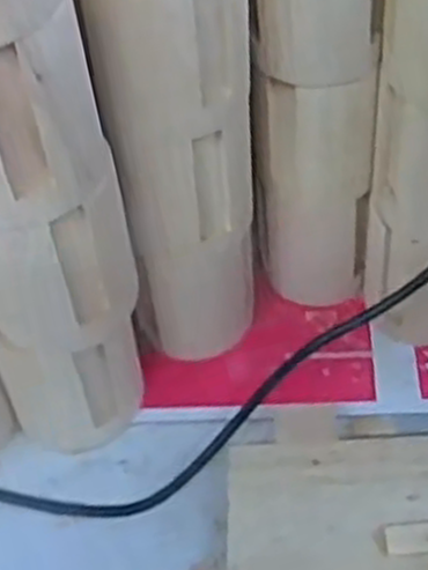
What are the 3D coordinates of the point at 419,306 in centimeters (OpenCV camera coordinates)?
(13.3, 1.4, 59.1)

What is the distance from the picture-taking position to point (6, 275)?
1.527 feet

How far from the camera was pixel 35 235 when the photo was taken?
1.438 ft

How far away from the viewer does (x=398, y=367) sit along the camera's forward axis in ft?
1.973

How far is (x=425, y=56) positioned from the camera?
449 mm

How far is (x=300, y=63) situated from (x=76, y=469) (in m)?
0.278

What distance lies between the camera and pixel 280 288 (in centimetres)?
63.6

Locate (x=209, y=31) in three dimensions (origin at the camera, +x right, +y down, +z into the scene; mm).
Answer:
(-2, -117, 422)

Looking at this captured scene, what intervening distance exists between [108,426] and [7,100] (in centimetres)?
25.3

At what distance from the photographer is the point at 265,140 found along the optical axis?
21.32 inches

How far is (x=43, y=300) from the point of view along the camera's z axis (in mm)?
472

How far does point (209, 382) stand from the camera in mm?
615

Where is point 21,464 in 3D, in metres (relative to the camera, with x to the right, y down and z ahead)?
(-0.114, 0.106, 0.585)

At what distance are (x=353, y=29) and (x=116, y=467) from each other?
294mm

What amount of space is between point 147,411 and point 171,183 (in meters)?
0.170

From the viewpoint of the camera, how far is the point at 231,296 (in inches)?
23.23

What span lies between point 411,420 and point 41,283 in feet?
0.822

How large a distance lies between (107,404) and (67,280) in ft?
0.410
